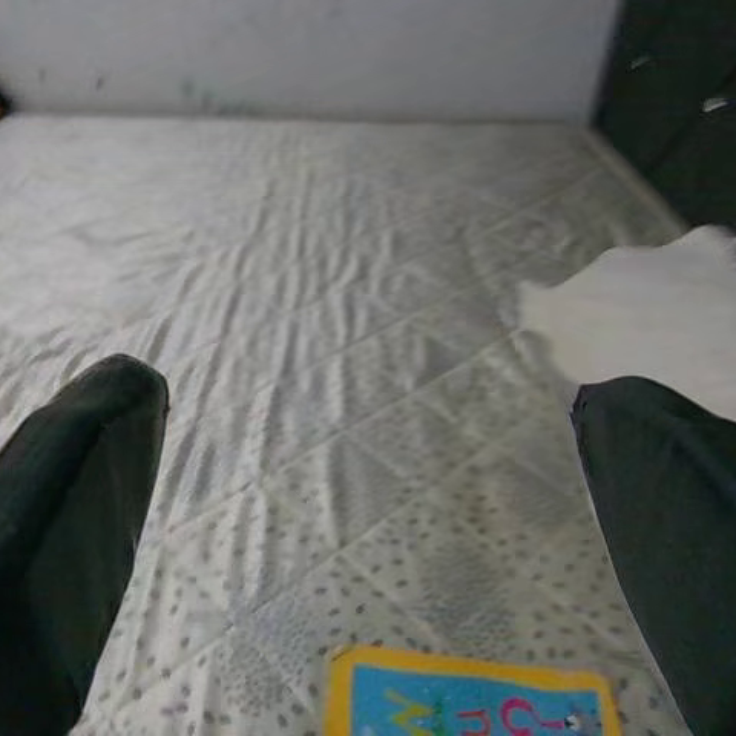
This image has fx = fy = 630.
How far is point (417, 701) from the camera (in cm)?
40.9
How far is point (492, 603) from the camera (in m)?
0.471
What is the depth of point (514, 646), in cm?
44.7
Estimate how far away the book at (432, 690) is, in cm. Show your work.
True size ~ 19.2 cm
Edges: (325, 690), (611, 690)
Size in pixels = 611 - 325 = 286 px
Depth = focal length * true size / size in pixels = 630 * 19.2 / 286 = 42.3 cm
